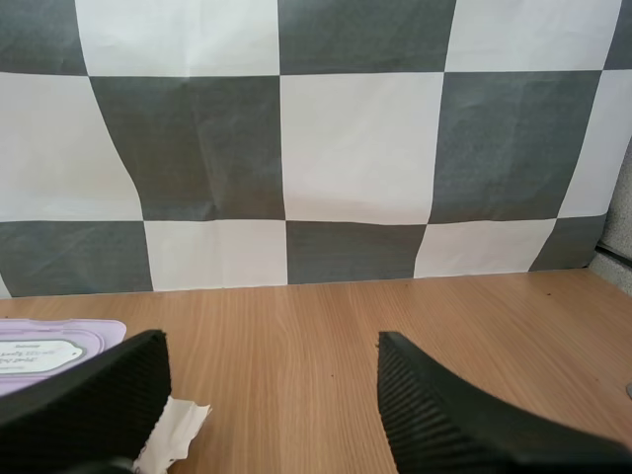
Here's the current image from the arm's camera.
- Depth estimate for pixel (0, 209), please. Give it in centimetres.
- It's about 39.6 cm away.
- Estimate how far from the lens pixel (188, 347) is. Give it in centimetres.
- I'd estimate 36.1 cm.
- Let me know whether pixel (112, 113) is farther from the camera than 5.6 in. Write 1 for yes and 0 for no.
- 1
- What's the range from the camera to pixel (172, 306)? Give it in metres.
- Close to 0.421 m.
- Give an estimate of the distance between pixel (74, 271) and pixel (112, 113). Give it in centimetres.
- About 19.5 cm, straight-line.
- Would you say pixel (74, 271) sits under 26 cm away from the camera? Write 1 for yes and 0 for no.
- 0
